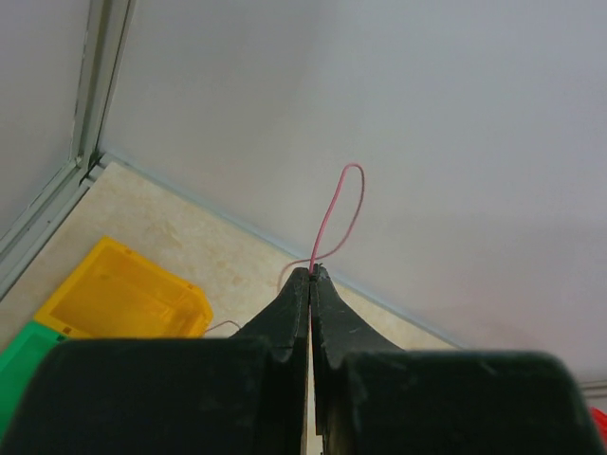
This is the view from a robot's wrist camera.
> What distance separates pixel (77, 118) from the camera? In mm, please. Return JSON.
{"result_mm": 515}
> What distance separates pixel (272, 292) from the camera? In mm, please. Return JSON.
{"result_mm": 647}
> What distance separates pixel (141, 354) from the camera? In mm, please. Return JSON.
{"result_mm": 33}
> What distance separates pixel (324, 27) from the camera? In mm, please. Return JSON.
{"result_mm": 379}
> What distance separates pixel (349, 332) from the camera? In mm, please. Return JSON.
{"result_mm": 83}
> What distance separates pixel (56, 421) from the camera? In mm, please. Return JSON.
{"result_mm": 30}
